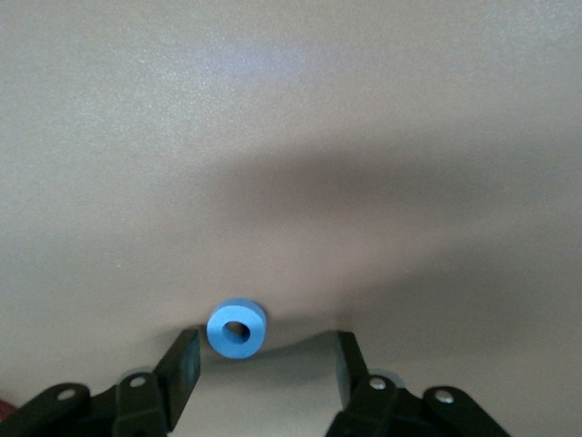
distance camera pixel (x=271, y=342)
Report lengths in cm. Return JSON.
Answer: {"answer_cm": 15.8}
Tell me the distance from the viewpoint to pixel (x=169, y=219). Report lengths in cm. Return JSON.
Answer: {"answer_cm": 14.7}
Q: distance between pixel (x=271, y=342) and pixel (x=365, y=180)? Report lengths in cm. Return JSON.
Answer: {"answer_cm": 8.3}
